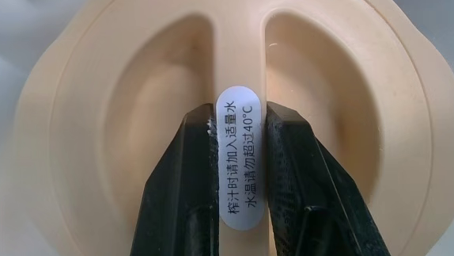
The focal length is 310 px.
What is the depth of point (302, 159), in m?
0.069
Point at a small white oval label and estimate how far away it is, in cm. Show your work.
Position in the image: (238, 105)
Edges: (238, 86), (243, 229)
Size in pixels = sqrt((243 - 238)^2 + (229 - 86)^2) = 143 px
True size ≈ 4.0 cm
Depth = focal length * true size / size in pixels = 310 * 4.0 / 143 = 8.7 cm
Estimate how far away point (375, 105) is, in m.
0.099
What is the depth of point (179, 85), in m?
0.112
